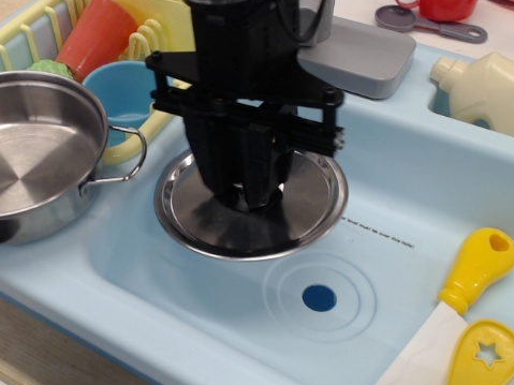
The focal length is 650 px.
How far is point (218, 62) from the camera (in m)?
0.282
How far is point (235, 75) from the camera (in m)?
0.280
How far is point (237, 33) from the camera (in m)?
0.267
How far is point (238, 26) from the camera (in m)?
0.264
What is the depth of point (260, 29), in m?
0.272
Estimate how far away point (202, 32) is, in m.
0.278
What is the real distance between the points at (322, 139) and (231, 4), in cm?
7.0
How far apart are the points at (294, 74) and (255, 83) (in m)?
0.019
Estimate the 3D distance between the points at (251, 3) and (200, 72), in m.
0.043
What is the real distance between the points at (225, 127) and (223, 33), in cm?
5.3
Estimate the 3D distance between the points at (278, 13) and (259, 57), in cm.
2.2
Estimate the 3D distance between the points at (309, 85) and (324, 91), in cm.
0.8
